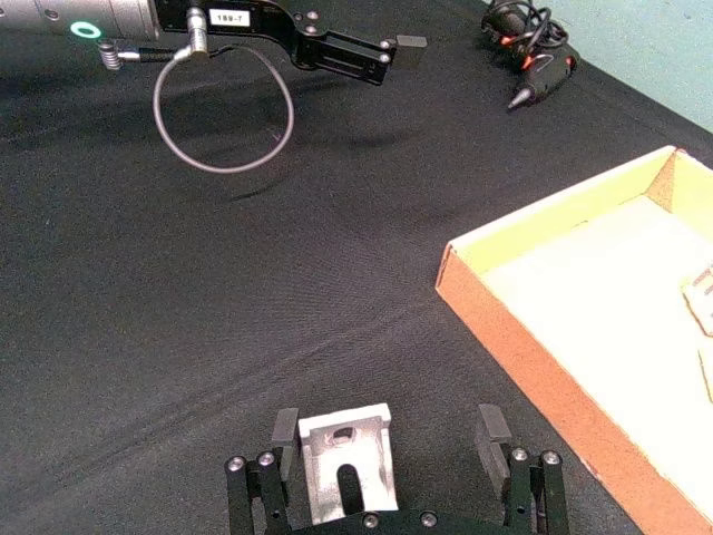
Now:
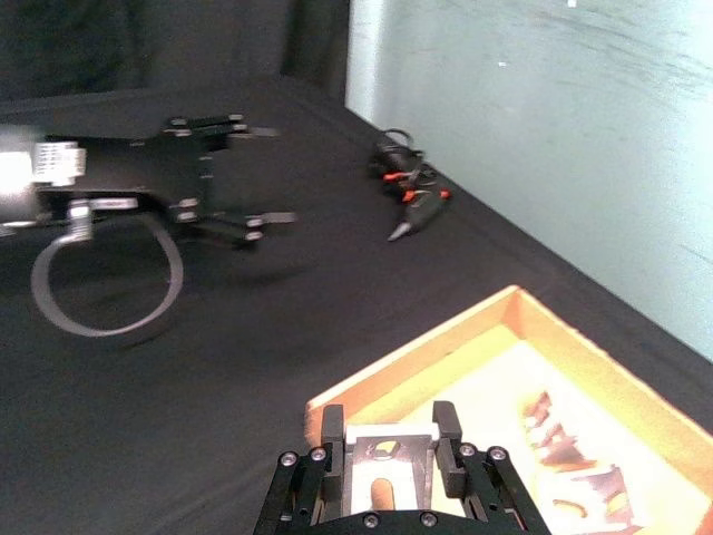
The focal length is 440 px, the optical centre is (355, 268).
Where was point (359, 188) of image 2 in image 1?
[467, 59]
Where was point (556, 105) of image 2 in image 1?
out of view
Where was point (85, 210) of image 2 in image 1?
[201, 20]
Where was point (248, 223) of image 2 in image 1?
[379, 44]
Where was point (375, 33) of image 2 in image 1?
out of view
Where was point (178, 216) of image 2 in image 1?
[305, 29]
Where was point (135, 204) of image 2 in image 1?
[250, 21]
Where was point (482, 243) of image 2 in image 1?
[615, 116]
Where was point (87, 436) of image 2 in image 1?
[207, 275]
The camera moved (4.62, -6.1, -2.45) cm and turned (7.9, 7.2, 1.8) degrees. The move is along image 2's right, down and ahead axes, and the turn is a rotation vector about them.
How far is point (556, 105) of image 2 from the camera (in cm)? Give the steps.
In image 1: out of view, so can't triangulate
Depth ~ 68.4 cm
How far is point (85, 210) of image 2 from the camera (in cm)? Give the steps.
In image 1: (201, 20)
Lens distortion: small
Corrected for the turn = (201, 20) rotated by (-7.9, -7.2, -1.8) degrees = (141, 90)
Disparity in y = 90 - 210 = -120 px
Pixels from centre = 90 - 268 = -178 px
Depth = (focal length * move down - pixels from centre * move ahead) / disparity = (440 * (-6.1) - (-178) * (-2.45)) / (-120) = (-2684 - 436.1) / (-120) = -3120.1 / (-120) = 26.0 cm
